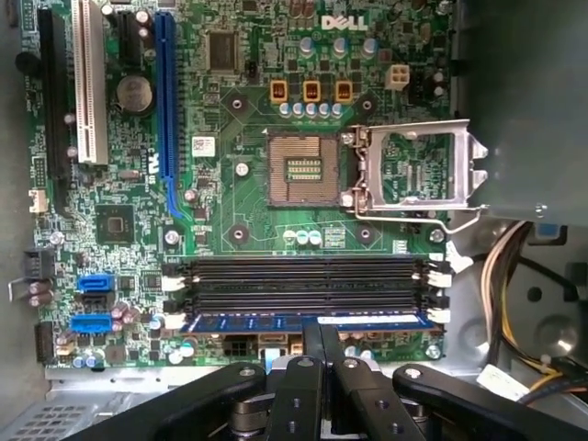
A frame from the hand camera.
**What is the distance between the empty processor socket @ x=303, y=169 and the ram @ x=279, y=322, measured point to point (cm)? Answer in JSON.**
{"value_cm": 8.8}

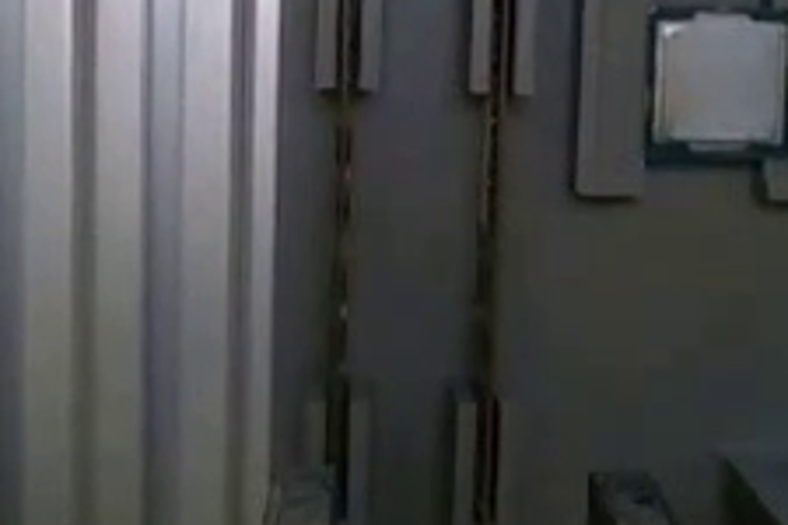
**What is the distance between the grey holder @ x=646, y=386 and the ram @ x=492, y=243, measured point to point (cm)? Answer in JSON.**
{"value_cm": 5.5}

